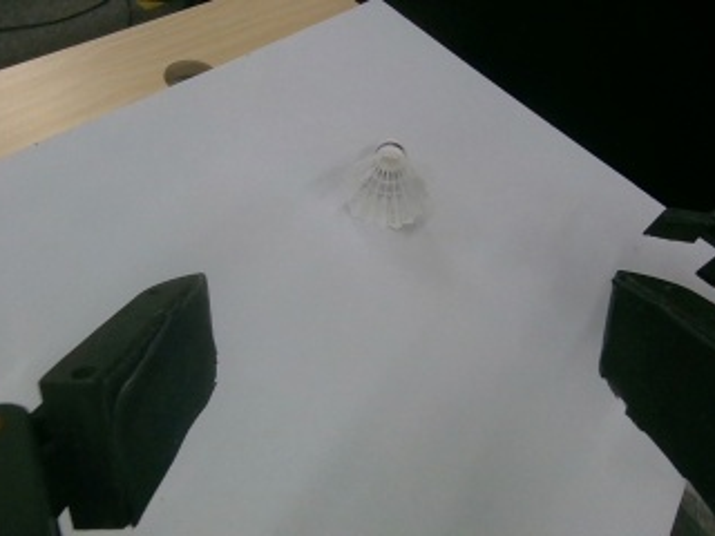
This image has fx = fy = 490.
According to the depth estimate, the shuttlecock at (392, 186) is 41 centimeters from the camera.
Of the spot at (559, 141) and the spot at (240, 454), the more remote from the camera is the spot at (559, 141).
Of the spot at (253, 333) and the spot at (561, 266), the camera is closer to the spot at (253, 333).
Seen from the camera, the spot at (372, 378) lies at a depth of 32 centimeters.
